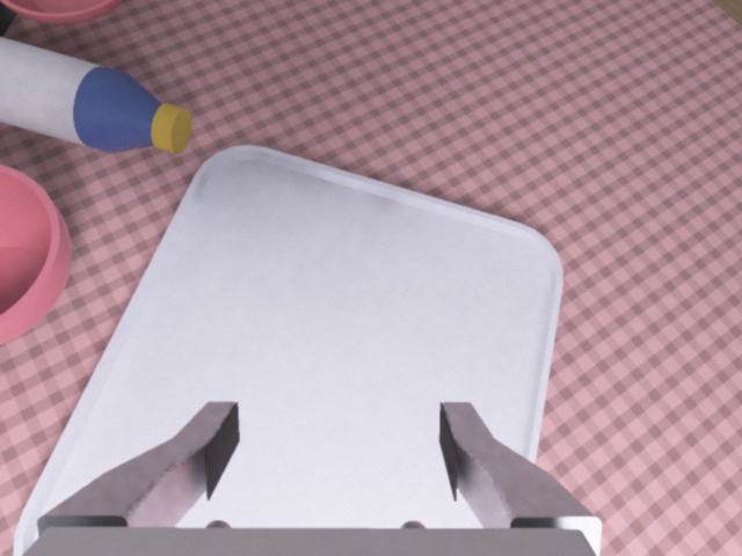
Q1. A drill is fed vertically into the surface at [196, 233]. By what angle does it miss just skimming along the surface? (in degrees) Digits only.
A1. 90

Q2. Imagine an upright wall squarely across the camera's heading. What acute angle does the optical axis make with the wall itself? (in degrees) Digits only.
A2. 23

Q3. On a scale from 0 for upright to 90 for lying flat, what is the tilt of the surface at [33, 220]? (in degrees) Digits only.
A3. 34

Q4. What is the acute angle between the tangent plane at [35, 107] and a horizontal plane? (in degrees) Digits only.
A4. 56

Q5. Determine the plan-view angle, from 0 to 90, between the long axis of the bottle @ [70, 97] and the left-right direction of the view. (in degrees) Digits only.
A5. 16

